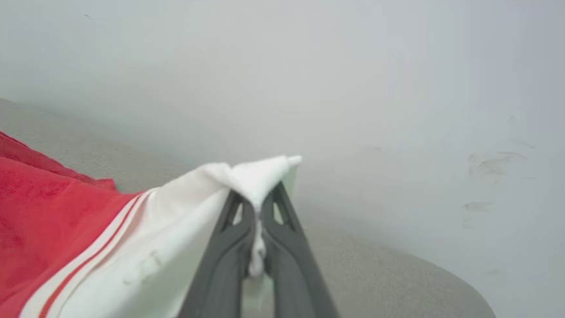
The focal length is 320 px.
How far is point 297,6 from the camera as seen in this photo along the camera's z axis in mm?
530

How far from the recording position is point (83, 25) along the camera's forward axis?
63.9cm

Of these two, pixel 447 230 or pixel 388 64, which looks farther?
pixel 447 230

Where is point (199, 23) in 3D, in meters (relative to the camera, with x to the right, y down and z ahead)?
(-0.154, -0.251, 0.580)

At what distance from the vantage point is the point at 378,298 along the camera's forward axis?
1.346 feet

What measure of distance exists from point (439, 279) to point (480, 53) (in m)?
0.343

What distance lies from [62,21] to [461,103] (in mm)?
800

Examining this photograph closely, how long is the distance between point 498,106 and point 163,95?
0.616 meters

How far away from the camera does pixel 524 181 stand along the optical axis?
1.863 ft

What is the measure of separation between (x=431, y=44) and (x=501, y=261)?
0.451m

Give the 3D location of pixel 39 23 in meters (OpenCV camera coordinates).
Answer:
(-0.545, -0.305, 0.664)

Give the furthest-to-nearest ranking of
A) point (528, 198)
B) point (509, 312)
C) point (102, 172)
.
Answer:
point (509, 312) → point (528, 198) → point (102, 172)

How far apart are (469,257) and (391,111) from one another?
34.9 cm

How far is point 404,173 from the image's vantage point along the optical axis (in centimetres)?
61.5

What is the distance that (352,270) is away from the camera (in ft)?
1.437

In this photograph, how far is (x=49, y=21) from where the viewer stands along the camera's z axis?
2.149 ft

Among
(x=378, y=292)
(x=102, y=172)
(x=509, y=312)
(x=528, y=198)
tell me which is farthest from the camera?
(x=509, y=312)

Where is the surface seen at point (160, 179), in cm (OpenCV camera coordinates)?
(-20.0, 3.3, 50.3)

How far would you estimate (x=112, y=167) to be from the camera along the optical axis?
504 mm

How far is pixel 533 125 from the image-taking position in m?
0.527

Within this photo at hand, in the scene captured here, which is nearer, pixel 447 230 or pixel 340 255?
pixel 340 255

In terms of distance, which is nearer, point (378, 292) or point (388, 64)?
point (378, 292)

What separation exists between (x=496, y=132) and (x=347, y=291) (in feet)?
1.209
